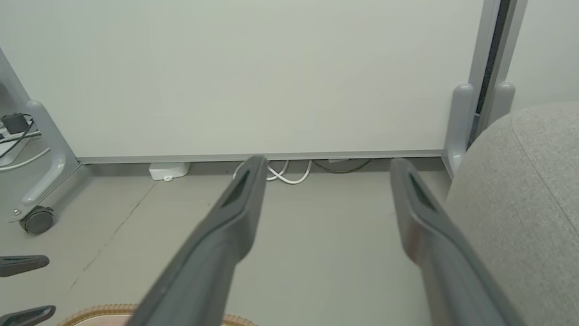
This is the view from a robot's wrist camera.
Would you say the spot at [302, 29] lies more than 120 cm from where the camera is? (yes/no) No
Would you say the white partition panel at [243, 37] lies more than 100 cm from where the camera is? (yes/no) No
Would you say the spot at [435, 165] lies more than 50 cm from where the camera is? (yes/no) Yes
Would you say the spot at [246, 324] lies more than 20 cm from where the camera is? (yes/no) Yes
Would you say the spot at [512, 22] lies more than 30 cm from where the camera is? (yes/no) Yes
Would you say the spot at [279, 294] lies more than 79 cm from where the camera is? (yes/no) No
